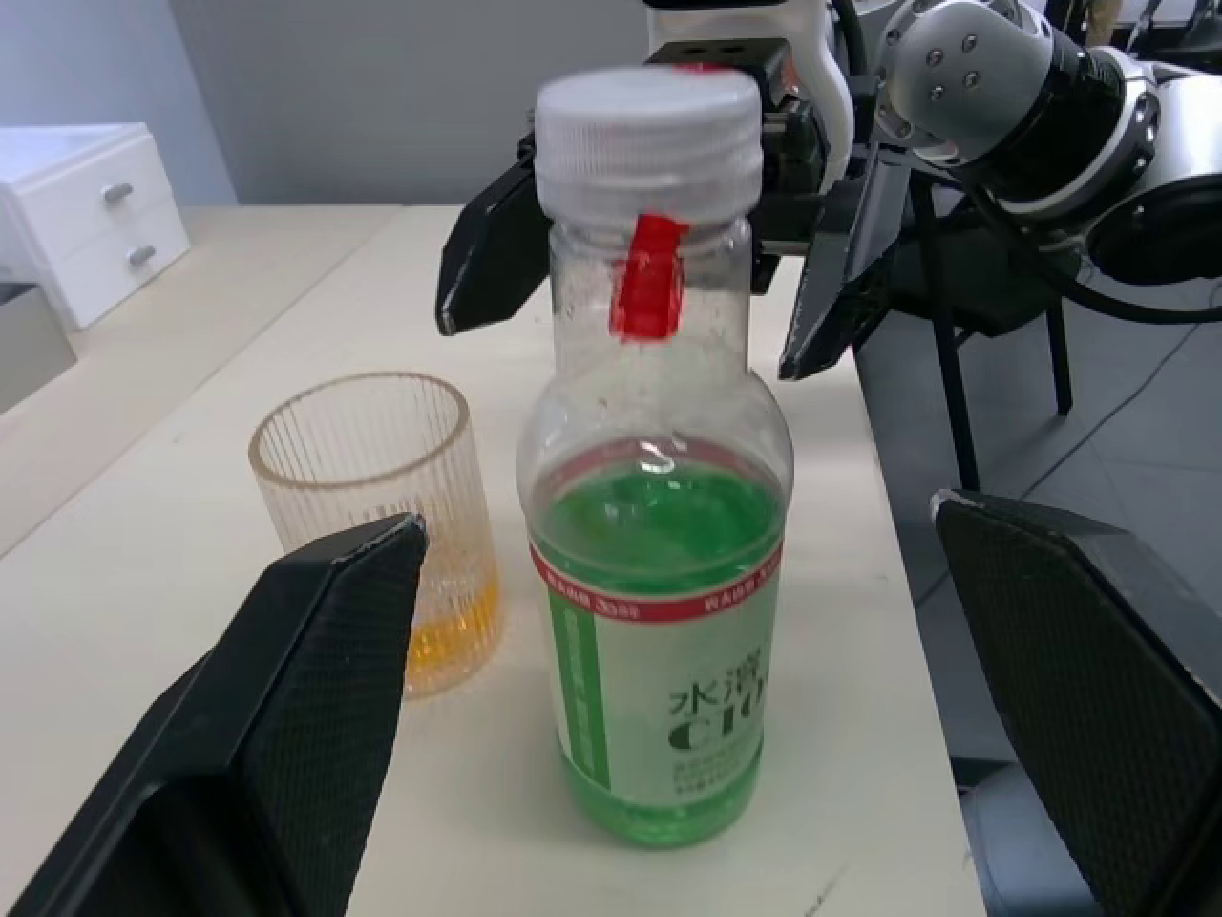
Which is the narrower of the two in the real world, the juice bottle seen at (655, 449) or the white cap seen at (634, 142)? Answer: white cap
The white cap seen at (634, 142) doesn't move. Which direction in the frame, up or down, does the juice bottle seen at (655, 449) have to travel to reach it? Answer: up
